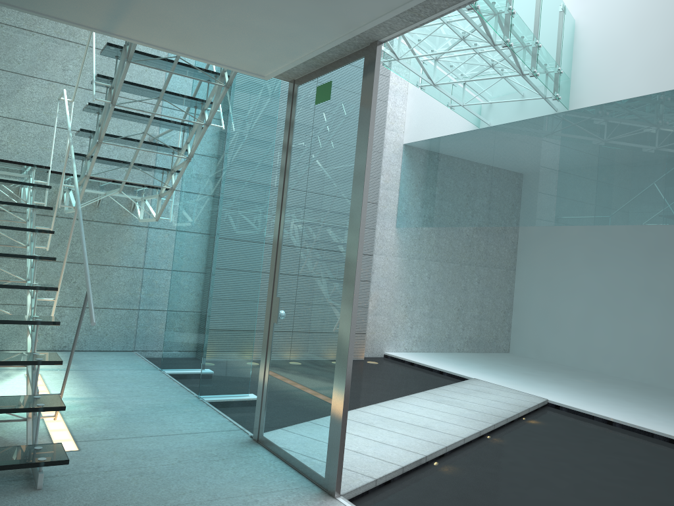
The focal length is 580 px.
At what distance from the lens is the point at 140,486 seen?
2466 mm

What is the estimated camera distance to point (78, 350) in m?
5.40

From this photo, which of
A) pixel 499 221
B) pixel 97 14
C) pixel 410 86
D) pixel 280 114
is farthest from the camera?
pixel 410 86

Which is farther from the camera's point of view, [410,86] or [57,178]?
[410,86]

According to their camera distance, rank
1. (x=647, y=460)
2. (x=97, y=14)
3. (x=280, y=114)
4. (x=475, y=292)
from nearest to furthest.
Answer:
1. (x=97, y=14)
2. (x=280, y=114)
3. (x=647, y=460)
4. (x=475, y=292)

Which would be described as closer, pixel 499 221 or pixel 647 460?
pixel 647 460

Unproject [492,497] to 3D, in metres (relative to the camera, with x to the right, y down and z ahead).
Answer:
(0.77, 1.31, 2.89)

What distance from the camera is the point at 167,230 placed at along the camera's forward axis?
5.15 metres

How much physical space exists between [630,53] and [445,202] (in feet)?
7.98

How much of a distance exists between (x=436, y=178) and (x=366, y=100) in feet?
14.1

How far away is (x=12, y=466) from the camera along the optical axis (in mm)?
2284

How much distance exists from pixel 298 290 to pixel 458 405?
226 centimetres

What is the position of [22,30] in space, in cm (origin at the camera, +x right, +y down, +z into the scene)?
(-277, -178, 515)

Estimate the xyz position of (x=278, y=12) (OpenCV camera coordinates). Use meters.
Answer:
(-0.24, -0.89, 2.37)

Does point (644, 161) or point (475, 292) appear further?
point (475, 292)

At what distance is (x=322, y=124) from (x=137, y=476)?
187 cm

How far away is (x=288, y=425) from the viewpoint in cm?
296

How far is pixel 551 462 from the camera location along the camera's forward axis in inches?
140

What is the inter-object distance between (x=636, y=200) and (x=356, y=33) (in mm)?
3333

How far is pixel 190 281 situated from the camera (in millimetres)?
4483

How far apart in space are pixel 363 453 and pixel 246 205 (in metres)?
1.66

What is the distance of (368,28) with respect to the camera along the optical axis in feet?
7.94

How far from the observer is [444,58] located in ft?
17.1
